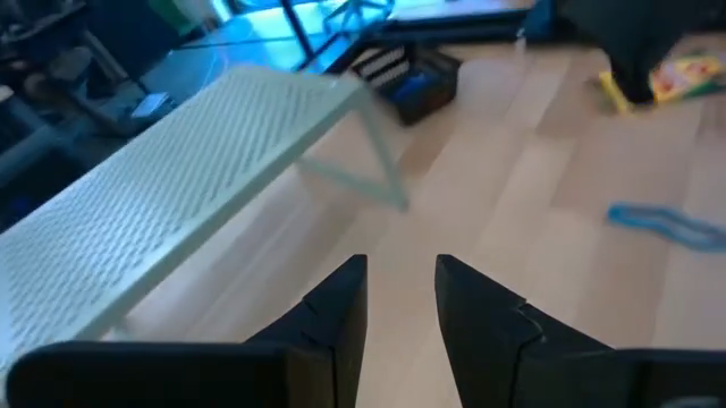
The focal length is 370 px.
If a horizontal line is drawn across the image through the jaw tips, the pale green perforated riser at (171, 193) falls above it.
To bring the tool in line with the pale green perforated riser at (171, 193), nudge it left.
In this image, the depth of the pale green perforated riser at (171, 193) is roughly 29.3 cm.
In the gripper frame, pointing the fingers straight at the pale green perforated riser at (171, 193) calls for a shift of 16.7 cm to the left and 3.4 cm down.
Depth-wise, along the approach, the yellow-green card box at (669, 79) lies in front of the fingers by 31.4 cm.
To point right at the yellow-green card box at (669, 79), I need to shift 31.1 cm to the right and 5.1 cm up.
